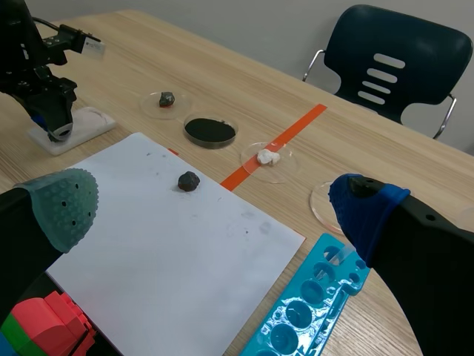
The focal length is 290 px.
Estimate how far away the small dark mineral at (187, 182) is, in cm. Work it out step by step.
Actual span ≈ 2.6 cm
Edges: (183, 190), (194, 173)
Apparent span = √((194 - 183)² + (190 - 173)²) = 20 px
Distance from the camera = focal length × actual span / apparent span = 290 × 2.6 / 20 = 37.7 cm
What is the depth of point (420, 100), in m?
0.988
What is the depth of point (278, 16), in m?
1.054
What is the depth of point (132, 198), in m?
0.354
